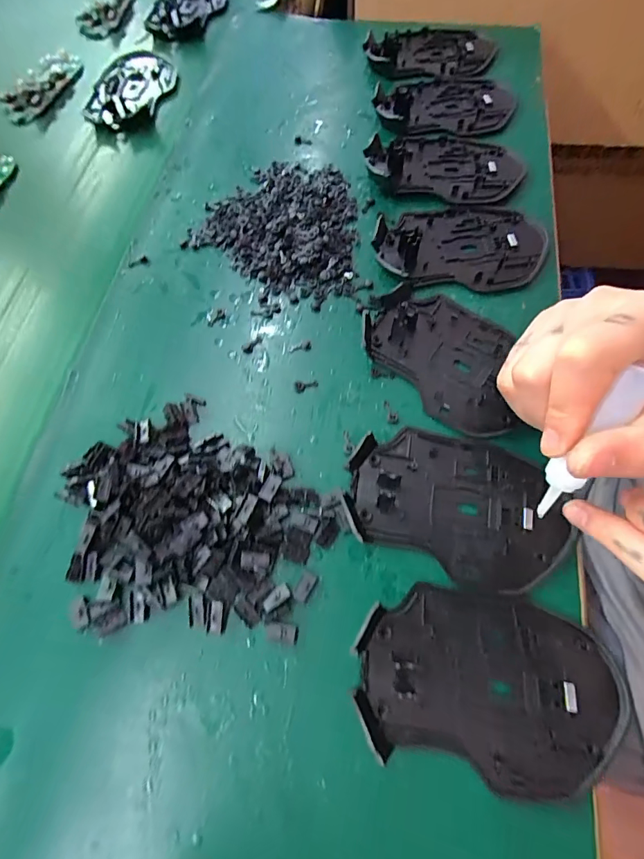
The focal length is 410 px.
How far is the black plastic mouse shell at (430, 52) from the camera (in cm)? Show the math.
Opposite edges: (363, 52), (496, 47)
Physical size ≈ 11.9 cm
Size in the image = sqrt((496 - 363)^2 + (52 - 47)^2) = 133 px
Depth = focal length * physical size / size in the image = 410 * 11.9 / 133 = 36.7 cm
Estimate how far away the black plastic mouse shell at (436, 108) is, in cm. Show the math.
Opposite edges: (374, 108), (516, 108)
Physical size ≈ 11.8 cm
Size in the image = 516 - 374 = 142 px
Depth = focal length * physical size / size in the image = 410 * 11.8 / 142 = 34.1 cm
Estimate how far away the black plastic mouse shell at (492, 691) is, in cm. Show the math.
Opposite edges: (353, 695), (629, 695)
Physical size ≈ 12.1 cm
Size in the image = 629 - 353 = 276 px
Depth = focal length * physical size / size in the image = 410 * 12.1 / 276 = 18.0 cm
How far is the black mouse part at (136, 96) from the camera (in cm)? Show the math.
Opposite edges: (157, 54), (97, 127)
Physical size ≈ 8.8 cm
Size in the image = sqrt((157 - 97)^2 + (127 - 54)^2) = 94 px
Depth = focal length * physical size / size in the image = 410 * 8.8 / 94 = 38.4 cm
